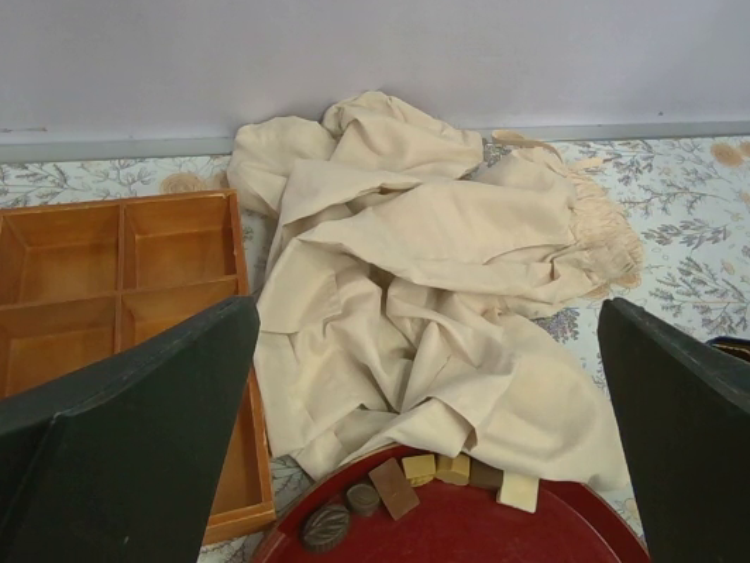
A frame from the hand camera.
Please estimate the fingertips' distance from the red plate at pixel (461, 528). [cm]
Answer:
32.6 centimeters
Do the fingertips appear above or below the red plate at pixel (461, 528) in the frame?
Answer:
above
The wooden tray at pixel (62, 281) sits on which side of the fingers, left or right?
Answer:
left
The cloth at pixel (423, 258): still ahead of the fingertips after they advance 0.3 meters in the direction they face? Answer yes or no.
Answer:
no
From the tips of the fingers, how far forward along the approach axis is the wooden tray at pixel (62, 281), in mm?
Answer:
193 millimeters
